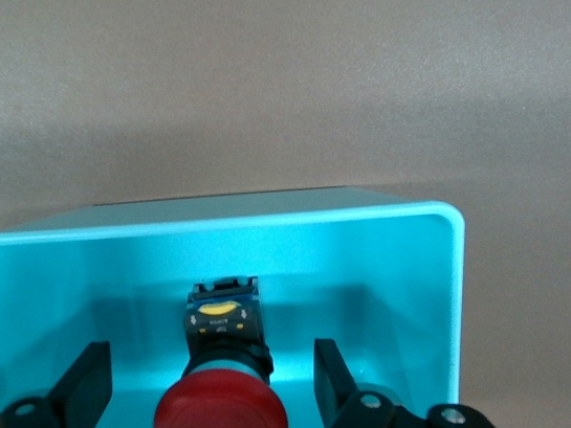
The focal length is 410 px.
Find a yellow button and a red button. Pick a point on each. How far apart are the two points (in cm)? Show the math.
Yellow button: pixel (211, 309), depth ≈ 14.7 cm
Red button: pixel (218, 408), depth ≈ 10.9 cm
Offset in the image plane ≈ 1.7 cm
Depth offset = 14.7 - 10.9 = 3.8 cm
Total distance = √(offset in the image plane² + depth offset²) = √(1.7² + 3.8²) = 4.2 cm
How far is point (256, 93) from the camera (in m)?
0.170
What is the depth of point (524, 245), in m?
0.182
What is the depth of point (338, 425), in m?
0.095
